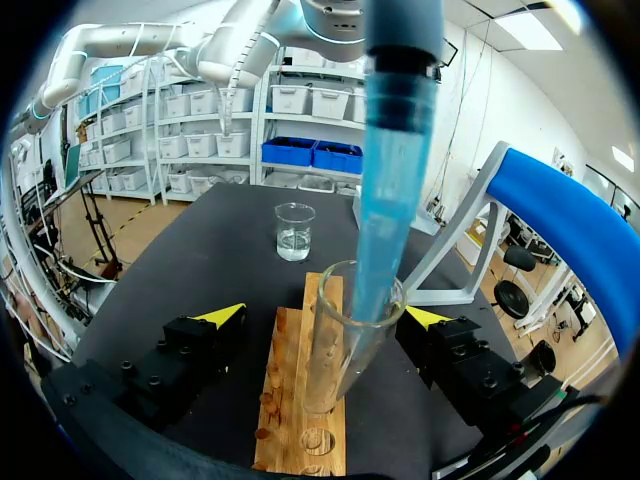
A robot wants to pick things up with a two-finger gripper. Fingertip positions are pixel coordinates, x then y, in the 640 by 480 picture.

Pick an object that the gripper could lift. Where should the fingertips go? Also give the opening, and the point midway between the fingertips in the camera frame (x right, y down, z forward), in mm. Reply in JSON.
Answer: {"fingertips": [[268, 226], [319, 229]], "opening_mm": 87, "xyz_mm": [-51, -10, 352]}

